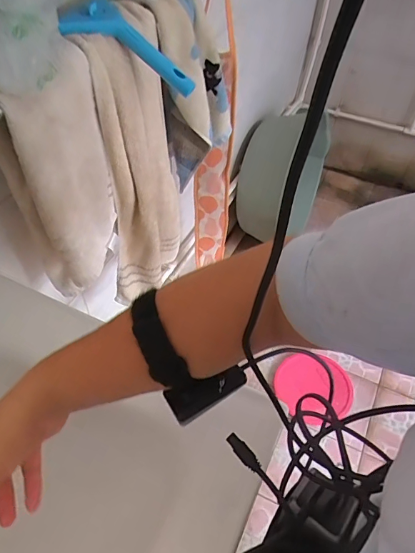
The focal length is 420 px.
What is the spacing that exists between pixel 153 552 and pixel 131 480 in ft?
0.23

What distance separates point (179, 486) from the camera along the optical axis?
425mm

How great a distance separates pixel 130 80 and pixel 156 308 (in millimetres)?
351

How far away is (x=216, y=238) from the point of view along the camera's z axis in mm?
1114

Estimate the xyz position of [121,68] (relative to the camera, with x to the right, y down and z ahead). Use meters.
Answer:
(-0.103, -0.249, 0.506)

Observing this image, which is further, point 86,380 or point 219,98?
point 219,98

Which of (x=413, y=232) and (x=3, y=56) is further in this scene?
(x=3, y=56)

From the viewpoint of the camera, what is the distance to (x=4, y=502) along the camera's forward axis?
35.1cm

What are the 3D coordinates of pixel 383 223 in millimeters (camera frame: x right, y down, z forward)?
(103, -31, 242)

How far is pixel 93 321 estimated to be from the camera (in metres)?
0.49

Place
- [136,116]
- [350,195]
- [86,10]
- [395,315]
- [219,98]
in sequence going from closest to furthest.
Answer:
1. [395,315]
2. [86,10]
3. [136,116]
4. [219,98]
5. [350,195]

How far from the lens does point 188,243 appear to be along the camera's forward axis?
124.5 centimetres

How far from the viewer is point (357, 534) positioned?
0.29 meters

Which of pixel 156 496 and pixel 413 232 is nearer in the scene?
pixel 413 232

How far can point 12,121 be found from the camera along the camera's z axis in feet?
1.34

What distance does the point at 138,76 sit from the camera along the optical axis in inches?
21.58

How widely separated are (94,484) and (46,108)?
385 millimetres

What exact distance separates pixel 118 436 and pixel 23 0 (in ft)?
1.42

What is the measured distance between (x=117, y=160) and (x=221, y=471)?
41.6cm

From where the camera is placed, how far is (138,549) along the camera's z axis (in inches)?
15.81

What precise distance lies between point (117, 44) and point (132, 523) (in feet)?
1.74

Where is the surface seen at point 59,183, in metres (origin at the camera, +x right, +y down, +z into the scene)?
(-0.169, -0.106, 0.480)

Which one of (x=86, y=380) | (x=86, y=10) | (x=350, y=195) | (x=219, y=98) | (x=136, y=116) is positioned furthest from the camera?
(x=350, y=195)
